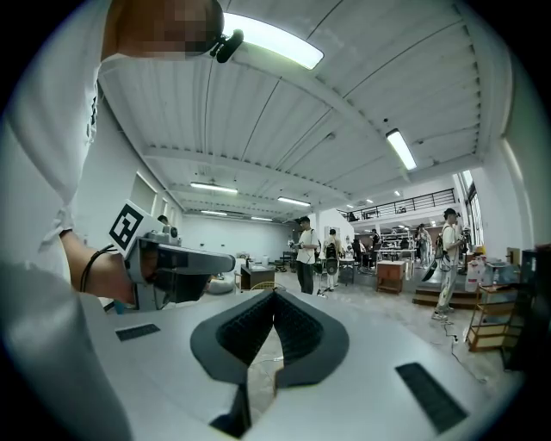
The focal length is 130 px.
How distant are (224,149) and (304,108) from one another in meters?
1.563

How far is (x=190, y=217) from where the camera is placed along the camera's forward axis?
5.039 meters

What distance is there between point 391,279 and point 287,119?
3968mm

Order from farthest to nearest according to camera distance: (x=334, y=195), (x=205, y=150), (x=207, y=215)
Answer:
(x=207, y=215) > (x=334, y=195) > (x=205, y=150)

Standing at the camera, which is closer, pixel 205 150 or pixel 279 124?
pixel 279 124

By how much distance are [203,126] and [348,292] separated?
4.636m

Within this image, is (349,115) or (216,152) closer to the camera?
(349,115)

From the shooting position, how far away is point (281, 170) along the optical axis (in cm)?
287.6

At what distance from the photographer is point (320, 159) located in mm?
2417

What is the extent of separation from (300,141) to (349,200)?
9.403ft

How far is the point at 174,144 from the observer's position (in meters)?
1.812

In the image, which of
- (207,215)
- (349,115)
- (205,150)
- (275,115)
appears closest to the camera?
(349,115)

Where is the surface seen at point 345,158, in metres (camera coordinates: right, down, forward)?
(1.405, -1.292, 2.249)

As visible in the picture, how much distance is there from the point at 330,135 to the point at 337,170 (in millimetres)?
1159

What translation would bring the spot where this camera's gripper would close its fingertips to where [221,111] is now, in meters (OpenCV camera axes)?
(-0.726, -1.567, 1.259)

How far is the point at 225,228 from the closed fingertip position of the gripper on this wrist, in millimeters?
5902

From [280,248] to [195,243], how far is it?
3.876m

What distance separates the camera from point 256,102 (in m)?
1.286

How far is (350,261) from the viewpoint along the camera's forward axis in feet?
11.500

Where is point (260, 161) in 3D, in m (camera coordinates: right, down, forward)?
(-0.318, -1.291, 2.576)

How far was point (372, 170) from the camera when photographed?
252.5 cm

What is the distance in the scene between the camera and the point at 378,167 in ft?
7.680

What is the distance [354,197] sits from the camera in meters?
3.811

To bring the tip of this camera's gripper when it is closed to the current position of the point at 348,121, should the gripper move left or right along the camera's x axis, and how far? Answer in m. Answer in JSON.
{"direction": "right", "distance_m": 1.046}

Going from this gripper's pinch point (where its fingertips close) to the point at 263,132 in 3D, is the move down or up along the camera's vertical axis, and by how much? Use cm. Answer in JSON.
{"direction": "up", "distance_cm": 148.1}

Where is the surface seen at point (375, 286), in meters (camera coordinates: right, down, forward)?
(2.843, 1.811, 2.903)

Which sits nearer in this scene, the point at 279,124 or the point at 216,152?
the point at 279,124
